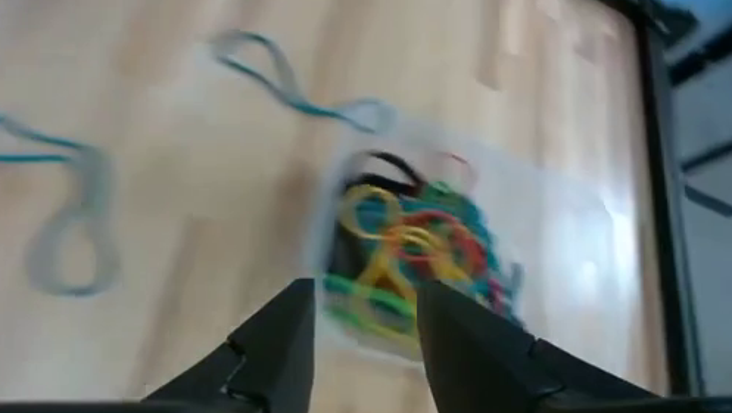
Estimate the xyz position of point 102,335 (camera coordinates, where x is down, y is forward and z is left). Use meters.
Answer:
(0.070, 0.247, 0.143)

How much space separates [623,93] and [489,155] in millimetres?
222

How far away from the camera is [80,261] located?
0.837 ft

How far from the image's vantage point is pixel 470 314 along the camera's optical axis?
87 mm

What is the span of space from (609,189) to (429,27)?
228mm

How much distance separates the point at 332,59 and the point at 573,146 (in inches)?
9.72

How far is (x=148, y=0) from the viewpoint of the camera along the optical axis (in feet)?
1.099

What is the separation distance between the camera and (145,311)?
0.854ft

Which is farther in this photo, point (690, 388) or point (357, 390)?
point (690, 388)

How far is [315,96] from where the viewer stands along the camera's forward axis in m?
0.366

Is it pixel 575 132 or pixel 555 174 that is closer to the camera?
pixel 555 174

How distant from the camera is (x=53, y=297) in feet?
0.798

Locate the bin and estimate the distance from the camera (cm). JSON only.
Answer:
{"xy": [417, 248], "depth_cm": 29.3}

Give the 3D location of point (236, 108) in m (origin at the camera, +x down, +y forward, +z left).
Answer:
(-0.069, 0.333, 0.091)

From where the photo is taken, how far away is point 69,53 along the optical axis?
29.6 centimetres

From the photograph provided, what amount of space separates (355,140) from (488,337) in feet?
0.977

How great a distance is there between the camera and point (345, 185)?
347 millimetres

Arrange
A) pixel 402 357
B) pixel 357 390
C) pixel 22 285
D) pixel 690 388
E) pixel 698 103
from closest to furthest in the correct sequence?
pixel 22 285, pixel 357 390, pixel 402 357, pixel 690 388, pixel 698 103
